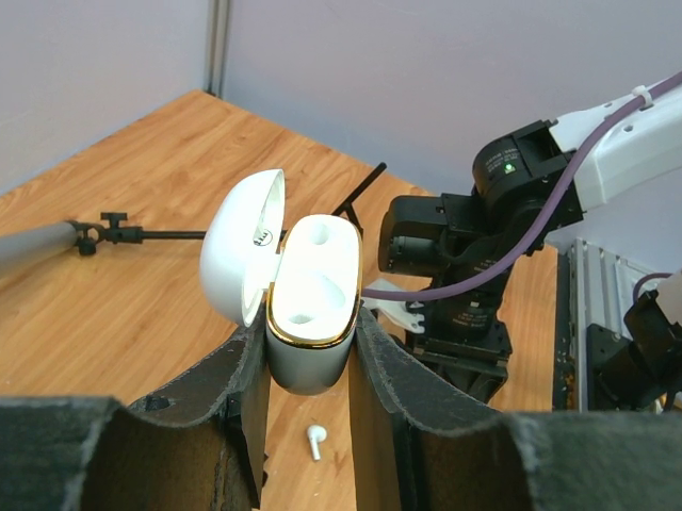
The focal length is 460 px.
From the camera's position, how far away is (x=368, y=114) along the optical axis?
2.702 feet

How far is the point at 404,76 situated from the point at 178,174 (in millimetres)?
397

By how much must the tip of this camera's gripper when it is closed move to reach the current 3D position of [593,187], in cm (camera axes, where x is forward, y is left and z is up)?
(19.2, -19.1, 6.8)

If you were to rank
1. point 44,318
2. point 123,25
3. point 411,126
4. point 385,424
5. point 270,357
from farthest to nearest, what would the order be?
point 411,126
point 123,25
point 44,318
point 270,357
point 385,424

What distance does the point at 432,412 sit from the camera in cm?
7.2

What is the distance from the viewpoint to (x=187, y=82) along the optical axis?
818 mm

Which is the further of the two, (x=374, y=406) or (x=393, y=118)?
(x=393, y=118)

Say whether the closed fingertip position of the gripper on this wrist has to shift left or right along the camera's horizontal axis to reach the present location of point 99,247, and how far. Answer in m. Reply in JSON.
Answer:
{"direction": "left", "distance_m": 0.277}

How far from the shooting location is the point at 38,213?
1.777ft

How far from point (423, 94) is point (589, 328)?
0.439 meters

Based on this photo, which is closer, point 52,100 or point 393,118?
point 52,100

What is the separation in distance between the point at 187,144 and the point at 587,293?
664 mm

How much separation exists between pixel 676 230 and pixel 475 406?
858 millimetres

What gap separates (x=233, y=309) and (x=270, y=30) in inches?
31.71

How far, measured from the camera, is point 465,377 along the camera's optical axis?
1.530 feet

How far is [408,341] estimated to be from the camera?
1.530 ft

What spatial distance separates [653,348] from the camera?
0.501 metres

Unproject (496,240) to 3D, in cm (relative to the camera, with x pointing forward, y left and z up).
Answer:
(37.7, -12.4, 1.2)

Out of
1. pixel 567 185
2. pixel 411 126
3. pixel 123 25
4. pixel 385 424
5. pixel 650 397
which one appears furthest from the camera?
pixel 411 126

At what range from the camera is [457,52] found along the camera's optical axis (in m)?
0.717

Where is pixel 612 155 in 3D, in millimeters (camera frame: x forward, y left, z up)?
(327, -187, 69)

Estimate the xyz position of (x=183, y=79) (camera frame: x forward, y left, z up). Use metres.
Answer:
(0.805, 0.280, 0.314)

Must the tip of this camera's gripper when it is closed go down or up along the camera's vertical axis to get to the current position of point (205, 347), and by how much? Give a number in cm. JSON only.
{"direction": "down", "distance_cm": 7.8}

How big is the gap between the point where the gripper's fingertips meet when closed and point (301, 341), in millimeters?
43

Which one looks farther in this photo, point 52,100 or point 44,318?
point 52,100

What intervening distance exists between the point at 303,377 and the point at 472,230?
0.299 metres

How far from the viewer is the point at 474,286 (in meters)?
0.397
